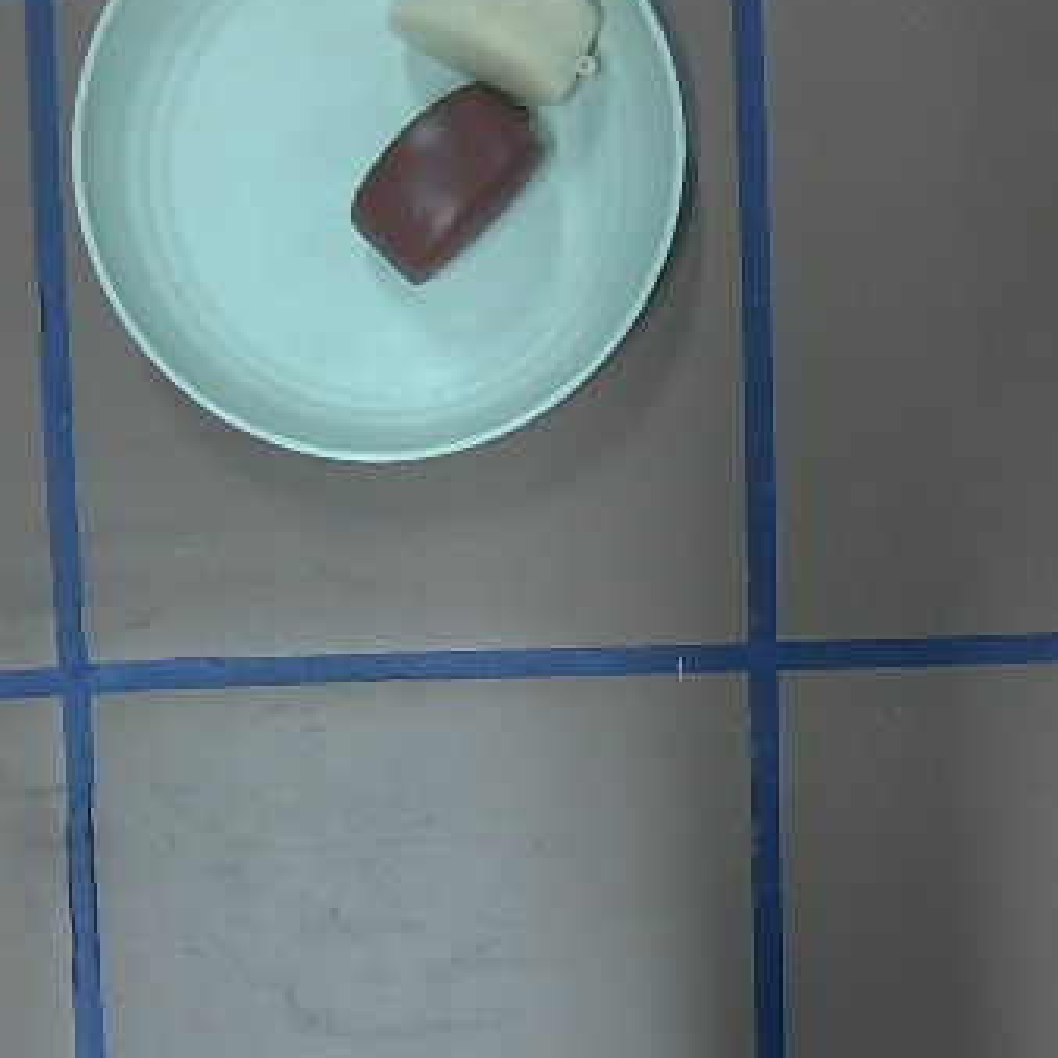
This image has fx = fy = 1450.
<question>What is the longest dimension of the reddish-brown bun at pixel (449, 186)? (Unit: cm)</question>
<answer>That's around 6.4 cm.</answer>
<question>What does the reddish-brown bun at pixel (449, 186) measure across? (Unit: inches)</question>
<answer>1.5 in wide.</answer>
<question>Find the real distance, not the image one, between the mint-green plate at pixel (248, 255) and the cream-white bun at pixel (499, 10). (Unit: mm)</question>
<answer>I'd say 116 mm.</answer>
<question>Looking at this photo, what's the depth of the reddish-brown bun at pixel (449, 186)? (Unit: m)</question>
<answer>I'd say 0.457 m.</answer>
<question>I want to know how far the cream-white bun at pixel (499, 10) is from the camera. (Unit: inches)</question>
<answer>That's 18.3 in.</answer>
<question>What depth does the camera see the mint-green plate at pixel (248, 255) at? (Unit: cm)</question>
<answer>Estimated at 49.6 cm.</answer>
